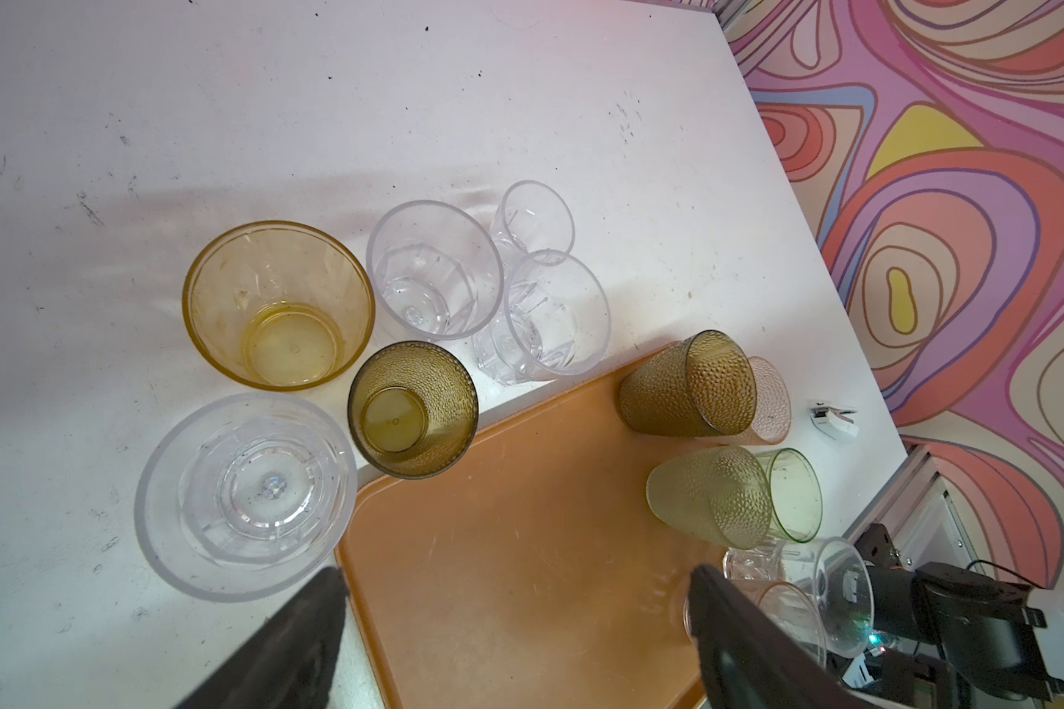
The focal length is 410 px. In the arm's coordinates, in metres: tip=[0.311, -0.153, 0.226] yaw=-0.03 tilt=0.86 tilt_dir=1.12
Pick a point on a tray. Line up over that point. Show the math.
Tray: at (516, 568)
Spot straight below the gripper: (378, 531)
Offset right in the picture ≈ 0.103 m
Offset up in the picture ≈ -0.029 m
Picture right, in the arm's axes = (cos(yaw), sin(yaw)) = (cos(-0.03), sin(-0.03)) = (1.000, -0.030)
Picture up, in the arm's axes = (-sin(yaw), cos(yaw)) = (0.030, 1.000)
Move = offset right × picture right + offset up × picture up = 0.103 × (1.000, -0.030) + (-0.029) × (0.030, 1.000) = (0.102, -0.032) m
Target = tip + move = (0.311, -0.153) + (0.102, -0.032) = (0.413, -0.185) m
Length of the move = √(0.102² + (-0.032)²) = 0.107 m
Lined up to begin with (within 0.02 m)? 0.107 ≥ 0.02, so no
